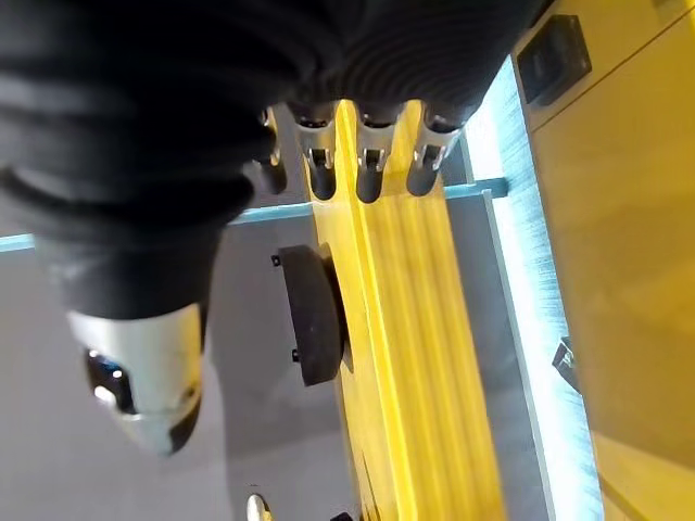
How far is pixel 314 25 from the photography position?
2.57 inches

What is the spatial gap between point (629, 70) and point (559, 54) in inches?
5.46

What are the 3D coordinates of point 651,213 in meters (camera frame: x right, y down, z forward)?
(0.446, -0.088, 0.470)

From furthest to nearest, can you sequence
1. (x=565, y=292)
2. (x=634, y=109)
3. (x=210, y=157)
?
(x=565, y=292) > (x=634, y=109) > (x=210, y=157)

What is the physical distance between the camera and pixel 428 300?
201mm

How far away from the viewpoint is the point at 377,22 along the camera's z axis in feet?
0.23

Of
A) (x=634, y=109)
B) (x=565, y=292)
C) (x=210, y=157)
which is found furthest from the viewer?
(x=565, y=292)

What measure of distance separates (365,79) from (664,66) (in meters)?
0.57

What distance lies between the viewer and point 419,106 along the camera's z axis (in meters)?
0.15

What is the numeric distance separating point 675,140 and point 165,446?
2.046ft

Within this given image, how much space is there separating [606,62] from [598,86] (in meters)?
0.03

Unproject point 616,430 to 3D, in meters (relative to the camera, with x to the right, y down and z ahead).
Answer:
(0.505, 0.271, 0.596)

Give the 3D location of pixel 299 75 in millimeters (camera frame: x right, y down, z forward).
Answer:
(-6, -42, 72)

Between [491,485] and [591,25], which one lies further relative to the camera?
[591,25]

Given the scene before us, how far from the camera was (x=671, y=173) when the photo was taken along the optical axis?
0.44m

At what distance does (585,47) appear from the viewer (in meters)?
0.51

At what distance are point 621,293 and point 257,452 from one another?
803 millimetres

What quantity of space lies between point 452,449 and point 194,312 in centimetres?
18.3

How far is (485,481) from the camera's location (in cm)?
19.2

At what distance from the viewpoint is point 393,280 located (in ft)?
0.65

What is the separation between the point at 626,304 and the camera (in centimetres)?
53.3

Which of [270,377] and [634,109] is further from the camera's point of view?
[270,377]

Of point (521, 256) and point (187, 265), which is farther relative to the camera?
point (521, 256)
